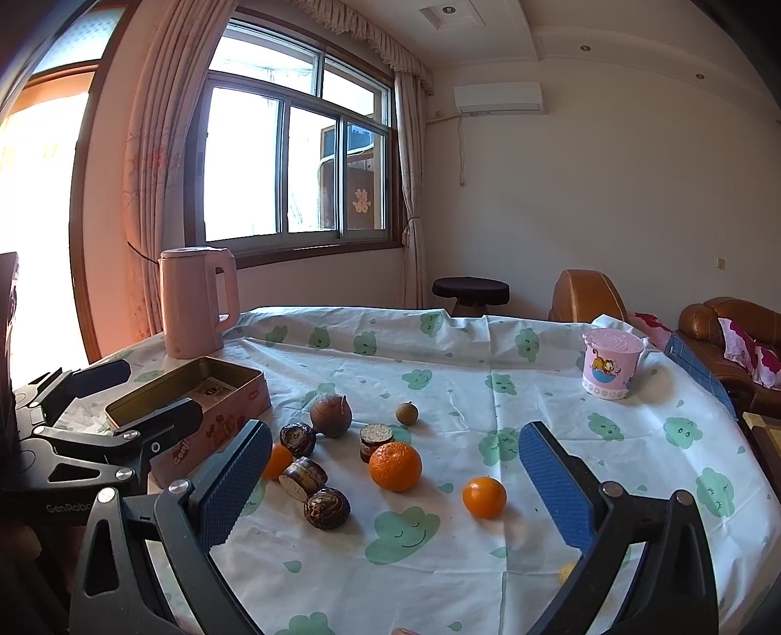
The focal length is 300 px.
Operator: Is the pink kettle closer to the left or right edge of the photo?
[1] left
[2] right
Robot: [1]
Operator: If a text caption were centered exactly between the pink cartoon cup and the round brown fruit near (332, 415), on which side of the caption would the round brown fruit near (332, 415) be: left or right?
[1] right
[2] left
Robot: [2]
Operator: To push the pink kettle closer to the round brown fruit near (332, 415), which way in the camera image should the gripper shove it, left or right?
[1] right
[2] left
Robot: [1]
Operator: Would it be a mistake to say the small yellow fruit near (405, 413) is farther from the camera than the pink kettle?
[1] yes
[2] no
Robot: [1]
Operator: Between the pink cartoon cup and the small yellow fruit near (405, 413), which would min() with key set to pixel x return, the small yellow fruit near (405, 413) or the pink cartoon cup?
[1] the pink cartoon cup
[2] the small yellow fruit
Robot: [2]
